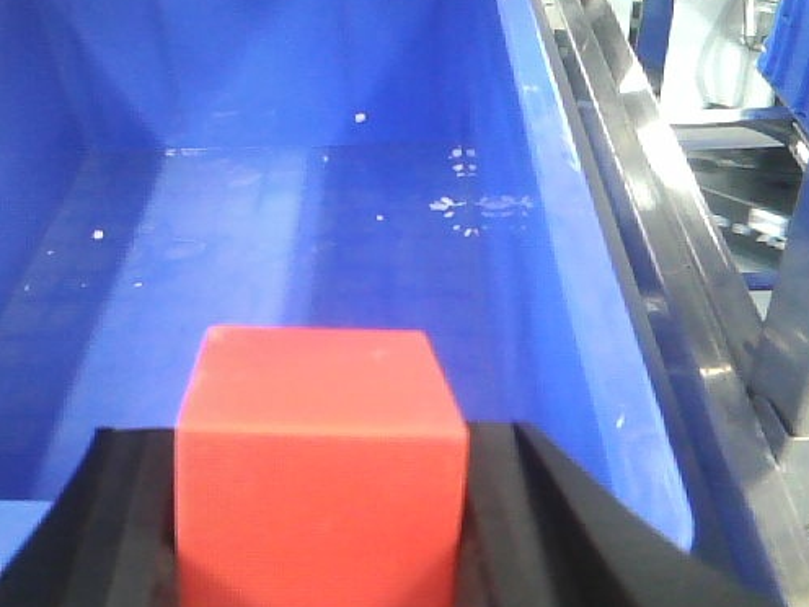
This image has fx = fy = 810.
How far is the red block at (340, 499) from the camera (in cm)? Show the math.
True size ≈ 3.4 cm
Opposite edges: (176, 496), (466, 502)
Size in pixels = √((466 - 176)² + (502 - 496)²) = 290 px
Depth = focal length · true size / size in pixels = 810 · 3.4 / 290 = 9.5 cm
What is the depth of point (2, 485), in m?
0.428
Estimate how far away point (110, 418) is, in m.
0.455
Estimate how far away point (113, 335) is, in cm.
50.7
